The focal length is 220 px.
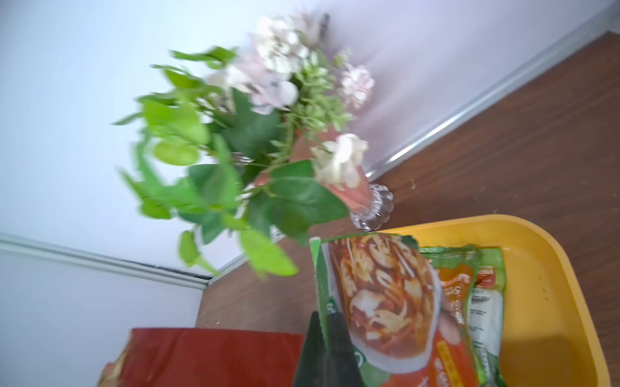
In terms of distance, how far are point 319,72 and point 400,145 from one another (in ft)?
0.90

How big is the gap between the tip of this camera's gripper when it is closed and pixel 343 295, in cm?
1.4

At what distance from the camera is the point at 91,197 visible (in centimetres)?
47.4

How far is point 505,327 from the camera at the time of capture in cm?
22.7

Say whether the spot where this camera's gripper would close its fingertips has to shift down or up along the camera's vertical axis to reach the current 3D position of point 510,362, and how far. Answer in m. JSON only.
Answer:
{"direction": "down", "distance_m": 0.105}

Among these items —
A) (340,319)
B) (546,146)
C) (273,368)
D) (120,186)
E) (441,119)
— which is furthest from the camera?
(120,186)

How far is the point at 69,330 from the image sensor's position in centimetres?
57.2

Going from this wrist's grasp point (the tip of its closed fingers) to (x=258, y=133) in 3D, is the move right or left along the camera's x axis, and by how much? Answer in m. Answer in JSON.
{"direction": "left", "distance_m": 0.054}

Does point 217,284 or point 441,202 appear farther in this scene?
point 217,284

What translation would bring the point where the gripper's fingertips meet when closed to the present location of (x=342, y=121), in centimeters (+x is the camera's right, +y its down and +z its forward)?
(2.4, -11.7, 11.6)

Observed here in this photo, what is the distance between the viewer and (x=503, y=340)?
8.82 inches

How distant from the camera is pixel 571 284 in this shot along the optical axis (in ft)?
0.56

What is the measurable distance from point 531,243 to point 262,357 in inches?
14.27

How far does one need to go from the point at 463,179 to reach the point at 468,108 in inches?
5.12

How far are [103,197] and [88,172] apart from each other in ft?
0.22

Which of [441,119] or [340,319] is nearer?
[340,319]

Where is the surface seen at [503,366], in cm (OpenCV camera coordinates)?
(18.5, 16.1, 21.6)

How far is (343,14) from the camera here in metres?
0.27

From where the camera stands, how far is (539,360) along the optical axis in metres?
0.20

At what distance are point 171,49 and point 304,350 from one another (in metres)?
0.37

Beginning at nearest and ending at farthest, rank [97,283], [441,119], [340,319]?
[340,319], [441,119], [97,283]

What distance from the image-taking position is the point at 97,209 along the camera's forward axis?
19.72 inches

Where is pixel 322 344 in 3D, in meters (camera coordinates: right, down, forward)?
(0.002, 0.047, 0.073)

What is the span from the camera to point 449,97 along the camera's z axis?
14.46 inches

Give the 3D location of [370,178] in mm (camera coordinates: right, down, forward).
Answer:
(110, -31, 450)

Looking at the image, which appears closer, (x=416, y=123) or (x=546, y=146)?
(x=546, y=146)

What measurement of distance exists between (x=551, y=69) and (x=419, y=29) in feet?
0.66
